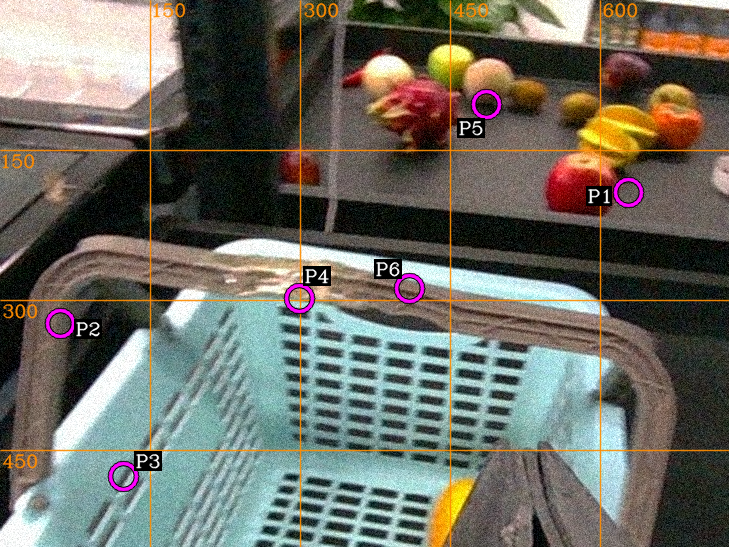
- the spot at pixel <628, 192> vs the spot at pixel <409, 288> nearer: the spot at pixel <409, 288>
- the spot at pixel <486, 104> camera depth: 1360 millimetres
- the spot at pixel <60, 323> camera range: 354 millimetres
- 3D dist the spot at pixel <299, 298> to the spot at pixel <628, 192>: 897 millimetres
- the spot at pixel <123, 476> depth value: 424 millimetres
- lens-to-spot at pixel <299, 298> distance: 318 millimetres
